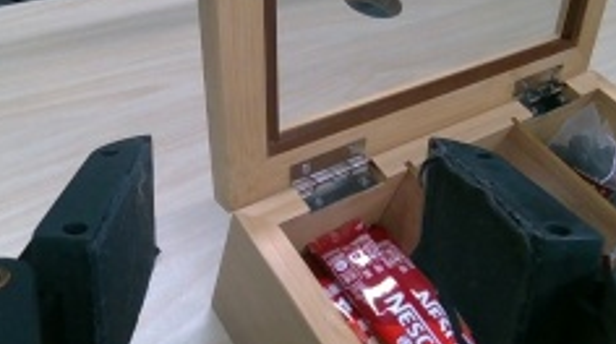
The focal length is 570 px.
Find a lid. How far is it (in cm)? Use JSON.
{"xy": [445, 3], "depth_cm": 24.1}
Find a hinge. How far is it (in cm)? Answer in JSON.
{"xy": [332, 175], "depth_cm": 22.7}
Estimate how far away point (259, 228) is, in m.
0.20
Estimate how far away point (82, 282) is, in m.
0.07
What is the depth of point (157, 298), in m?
0.26
